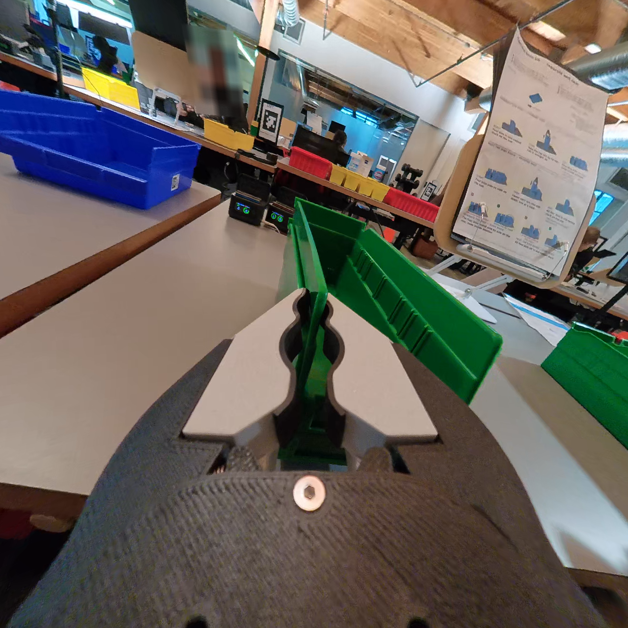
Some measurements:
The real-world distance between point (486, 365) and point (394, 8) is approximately 7.28 m.
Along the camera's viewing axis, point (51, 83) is 1.50 m out.
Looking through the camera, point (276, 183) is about 2.19 m away.
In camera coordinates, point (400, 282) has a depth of 0.24 m.
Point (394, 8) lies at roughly 4.71 m from the camera.
